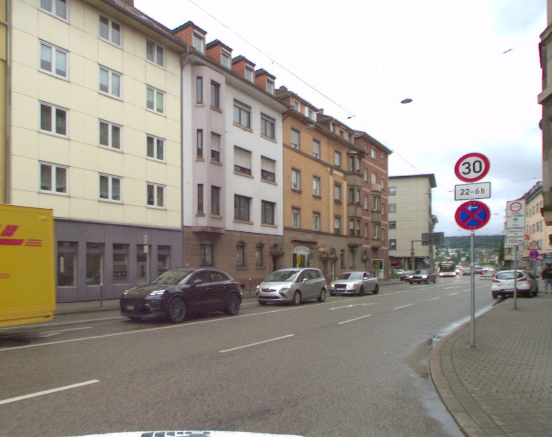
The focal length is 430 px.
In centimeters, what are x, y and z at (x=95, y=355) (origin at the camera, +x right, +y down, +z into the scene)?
(-318, 238, 695)

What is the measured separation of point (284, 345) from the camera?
353 inches

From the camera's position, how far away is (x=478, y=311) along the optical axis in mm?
18083

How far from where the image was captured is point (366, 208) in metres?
53.1

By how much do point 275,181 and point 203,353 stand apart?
27747 mm

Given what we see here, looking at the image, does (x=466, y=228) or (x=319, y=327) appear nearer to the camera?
(x=466, y=228)

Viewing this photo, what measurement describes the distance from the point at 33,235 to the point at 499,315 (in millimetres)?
14720

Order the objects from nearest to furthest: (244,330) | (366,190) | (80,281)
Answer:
(244,330)
(80,281)
(366,190)

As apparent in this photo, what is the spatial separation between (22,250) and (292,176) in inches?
1191

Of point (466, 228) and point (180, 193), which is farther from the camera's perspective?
point (180, 193)

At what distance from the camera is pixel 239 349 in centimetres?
829

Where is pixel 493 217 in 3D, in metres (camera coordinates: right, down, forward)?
(3.96, 0.05, 9.47)

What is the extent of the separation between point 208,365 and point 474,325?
875 centimetres

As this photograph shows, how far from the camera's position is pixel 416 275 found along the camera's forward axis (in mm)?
50431

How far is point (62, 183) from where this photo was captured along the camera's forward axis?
18.1m

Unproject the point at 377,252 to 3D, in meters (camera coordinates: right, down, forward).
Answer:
(11.53, 4.20, 55.80)

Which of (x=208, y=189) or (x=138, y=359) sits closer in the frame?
(x=138, y=359)

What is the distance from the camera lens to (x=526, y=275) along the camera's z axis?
26490mm

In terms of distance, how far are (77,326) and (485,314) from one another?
13319 mm

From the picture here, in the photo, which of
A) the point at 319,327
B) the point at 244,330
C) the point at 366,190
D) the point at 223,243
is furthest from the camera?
the point at 366,190

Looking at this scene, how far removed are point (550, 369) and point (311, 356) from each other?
11.1ft

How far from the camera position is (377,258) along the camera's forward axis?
55927 mm

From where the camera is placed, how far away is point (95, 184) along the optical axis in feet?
63.2
